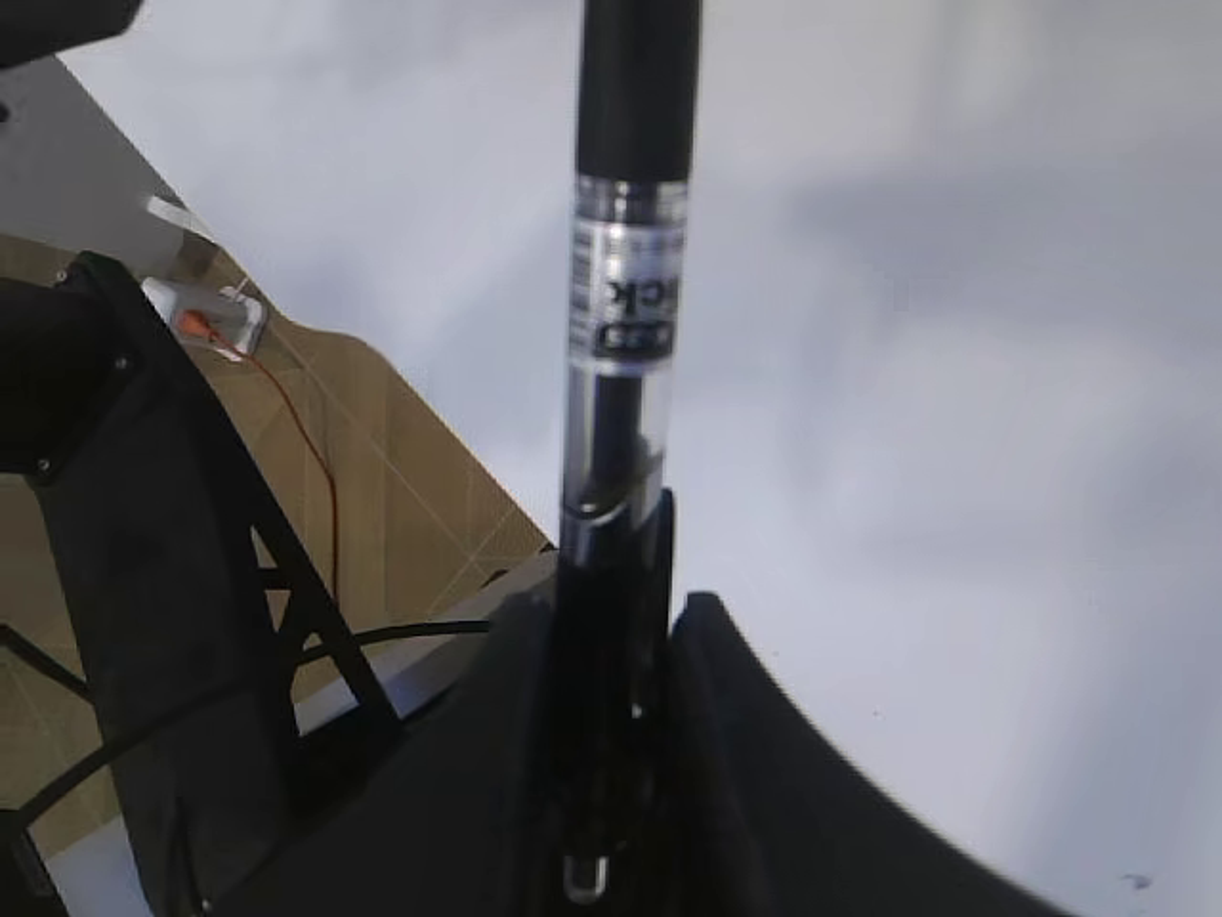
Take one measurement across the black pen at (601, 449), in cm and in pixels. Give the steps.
Actual span ~ 1.0 cm
Endpoints: (565, 447), (663, 453)
Span in the image = sqrt((663 - 565)**2 + (453 - 447)**2) = 98 px
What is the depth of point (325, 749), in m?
0.63
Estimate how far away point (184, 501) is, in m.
0.50
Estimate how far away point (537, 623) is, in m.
0.10
